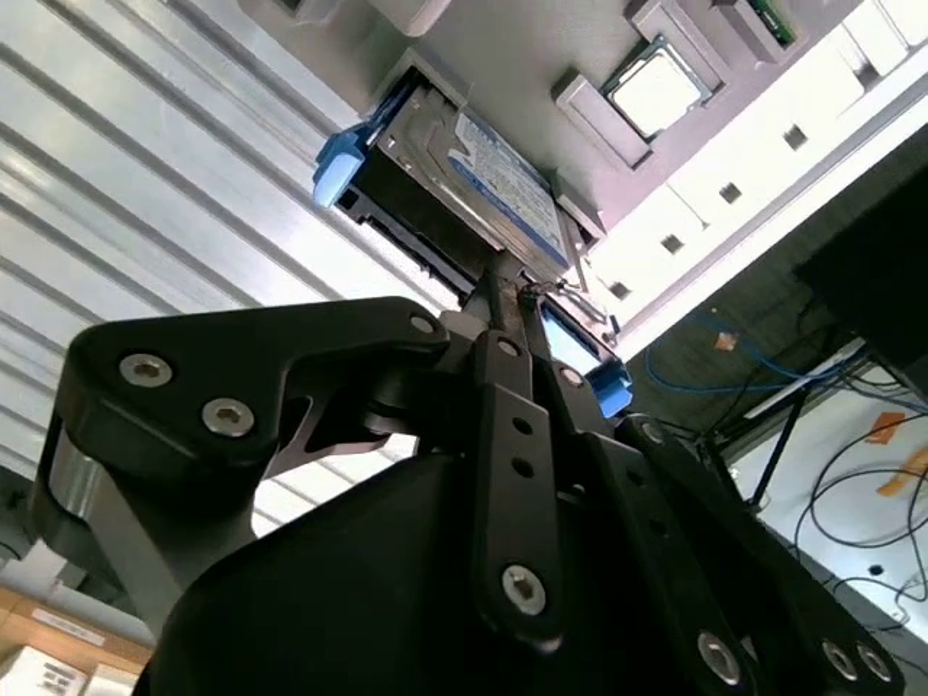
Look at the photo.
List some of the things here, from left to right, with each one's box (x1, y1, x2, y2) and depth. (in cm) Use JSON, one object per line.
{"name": "orange paper piece", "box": [715, 332, 738, 352], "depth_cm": 126.7}
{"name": "orange paper piece", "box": [867, 412, 906, 445], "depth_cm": 121.3}
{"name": "orange paper piece", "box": [877, 448, 928, 497], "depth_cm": 126.9}

